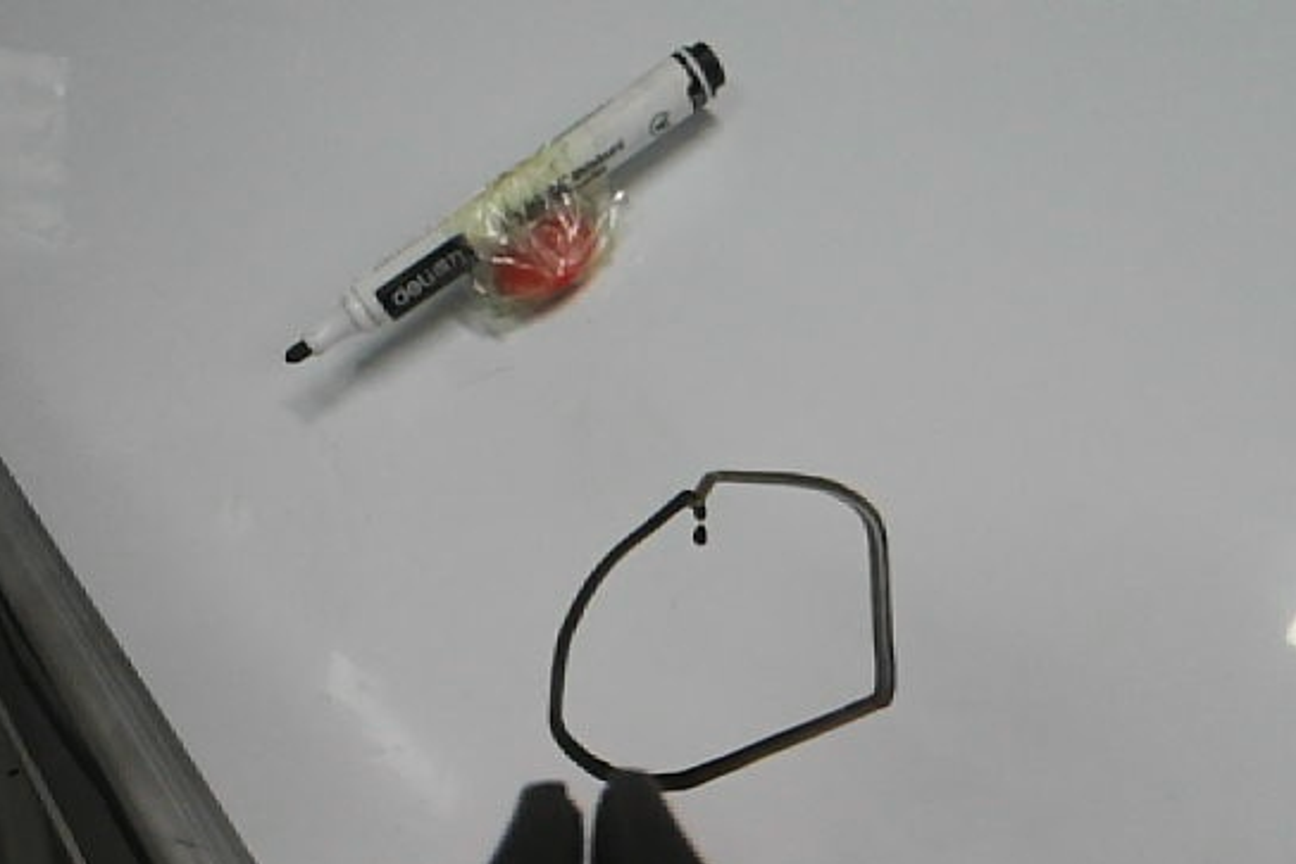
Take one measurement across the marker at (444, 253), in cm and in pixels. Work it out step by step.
True span ≈ 14.1 cm
Edges: (291, 362), (716, 60)
Apparent span = sqrt((716 - 291)^2 + (362 - 60)^2) = 521 px
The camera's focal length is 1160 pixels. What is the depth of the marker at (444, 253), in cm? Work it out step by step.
Distance from the camera = focal length * true span / apparent span = 1160 * 14.1 / 521 = 31.4 cm
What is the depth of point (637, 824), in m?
0.100
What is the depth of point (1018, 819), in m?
0.228
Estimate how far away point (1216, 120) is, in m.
0.272
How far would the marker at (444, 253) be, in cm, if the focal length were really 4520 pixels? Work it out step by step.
Distance from the camera = focal length * true span / apparent span = 4520 * 14.1 / 521 = 122.3 cm
